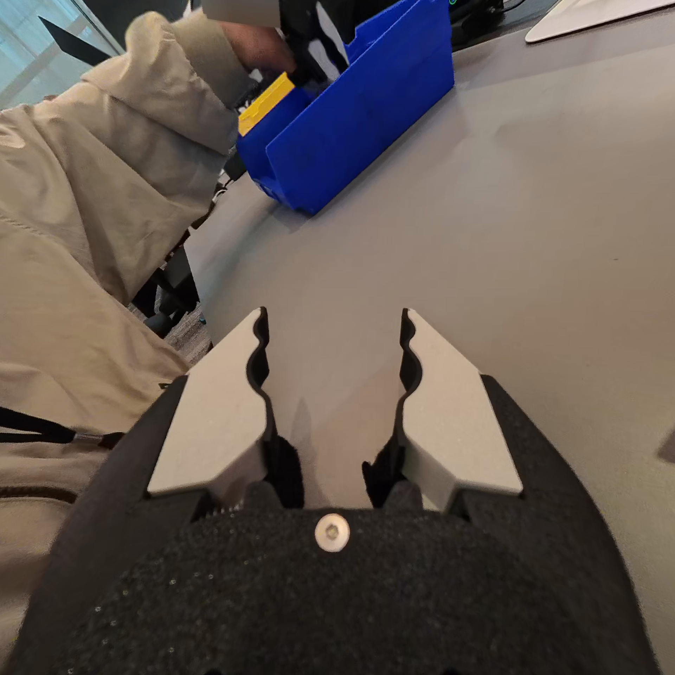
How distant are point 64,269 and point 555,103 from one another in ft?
1.654

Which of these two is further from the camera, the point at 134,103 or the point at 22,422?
the point at 134,103

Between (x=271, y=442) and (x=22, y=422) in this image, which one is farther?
(x=22, y=422)

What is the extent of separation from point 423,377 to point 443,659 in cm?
6.2

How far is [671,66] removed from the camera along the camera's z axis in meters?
0.211

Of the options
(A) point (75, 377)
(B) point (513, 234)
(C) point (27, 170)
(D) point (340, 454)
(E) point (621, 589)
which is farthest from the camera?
(C) point (27, 170)

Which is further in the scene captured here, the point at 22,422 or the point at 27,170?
the point at 27,170

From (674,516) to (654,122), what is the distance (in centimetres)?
24.8

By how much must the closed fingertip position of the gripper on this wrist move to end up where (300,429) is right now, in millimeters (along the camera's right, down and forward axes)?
(-27, 83, 58)

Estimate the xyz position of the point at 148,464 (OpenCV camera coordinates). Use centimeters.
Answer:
(-4.3, 2.9, 6.5)

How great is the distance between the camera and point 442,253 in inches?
9.11

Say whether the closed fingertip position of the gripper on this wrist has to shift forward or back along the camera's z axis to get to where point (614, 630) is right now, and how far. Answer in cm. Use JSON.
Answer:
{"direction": "back", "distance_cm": 11.0}

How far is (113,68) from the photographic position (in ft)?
1.053

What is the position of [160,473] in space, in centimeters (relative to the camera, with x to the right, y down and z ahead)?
(-3.9, 3.0, 6.3)

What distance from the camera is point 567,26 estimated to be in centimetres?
31.1

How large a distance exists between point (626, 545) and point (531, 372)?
0.242ft

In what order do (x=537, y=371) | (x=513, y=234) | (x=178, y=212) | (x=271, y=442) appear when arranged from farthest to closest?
(x=178, y=212) → (x=513, y=234) → (x=537, y=371) → (x=271, y=442)

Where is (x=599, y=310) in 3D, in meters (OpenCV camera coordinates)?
(0.137, -0.014, 0.148)

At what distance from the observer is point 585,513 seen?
56 mm

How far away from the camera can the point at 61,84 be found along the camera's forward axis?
345.3 centimetres

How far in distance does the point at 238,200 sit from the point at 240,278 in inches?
14.97

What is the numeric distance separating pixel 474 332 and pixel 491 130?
0.805ft

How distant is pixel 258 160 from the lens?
1.639ft

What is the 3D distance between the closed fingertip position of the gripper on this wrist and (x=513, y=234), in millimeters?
150

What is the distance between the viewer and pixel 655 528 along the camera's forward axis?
0.101 m

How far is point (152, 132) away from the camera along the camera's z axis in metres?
0.366

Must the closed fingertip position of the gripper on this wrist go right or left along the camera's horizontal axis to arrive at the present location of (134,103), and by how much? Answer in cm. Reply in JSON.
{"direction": "left", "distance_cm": 24.0}
